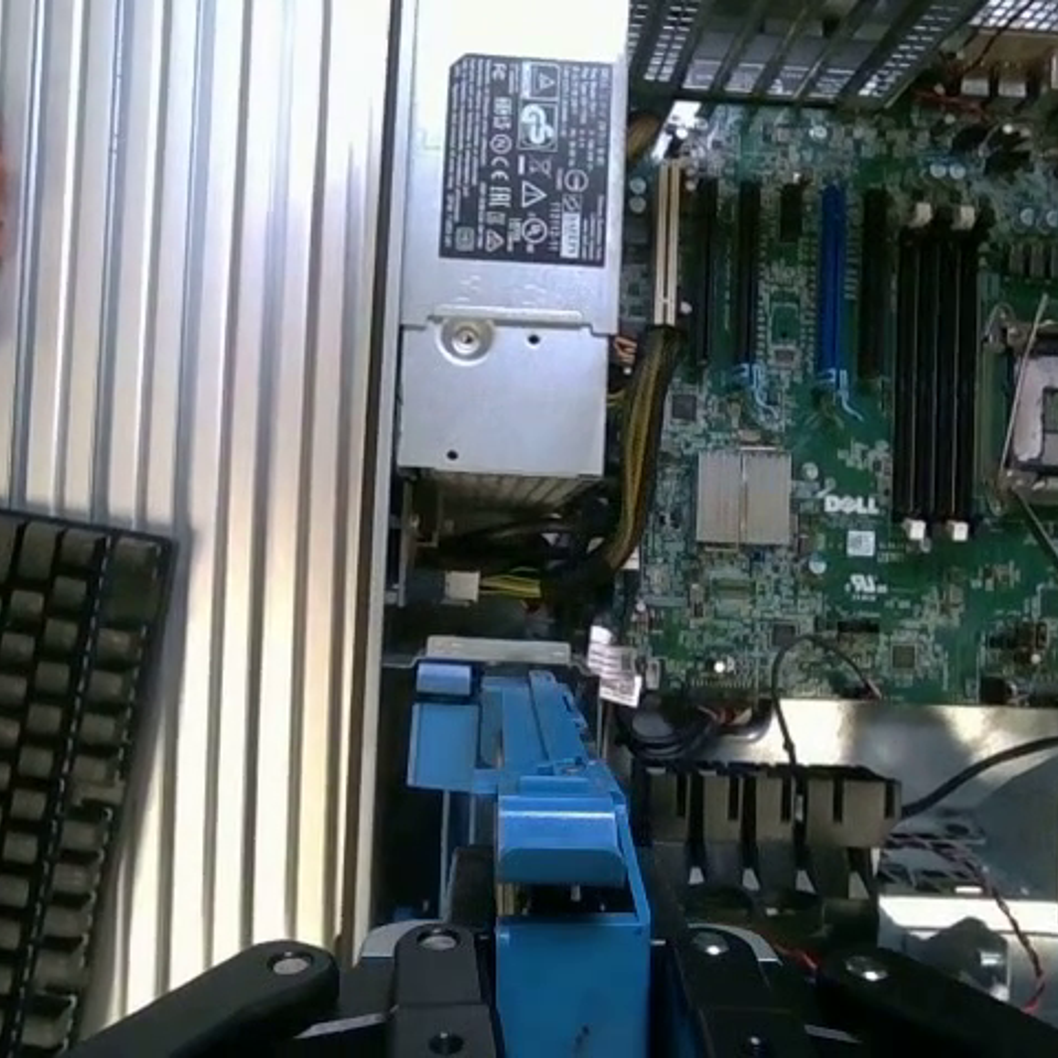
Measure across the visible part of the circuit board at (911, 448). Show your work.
Physical size: about 28.5 cm
Opposite edges: (903, 702), (922, 109)
Apparent size = sqrt((922 - 903)^2 + (702 - 109)^2) = 593 px
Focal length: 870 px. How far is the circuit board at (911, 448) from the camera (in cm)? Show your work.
Distance = focal length * physical size / apparent size = 870 * 28.5 / 593 = 41.8 cm
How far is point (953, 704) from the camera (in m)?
0.405
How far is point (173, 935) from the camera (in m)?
0.419
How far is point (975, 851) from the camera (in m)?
0.371
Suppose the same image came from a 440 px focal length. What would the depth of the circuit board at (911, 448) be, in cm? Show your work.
Distance = focal length * physical size / apparent size = 440 * 28.5 / 593 = 21.1 cm
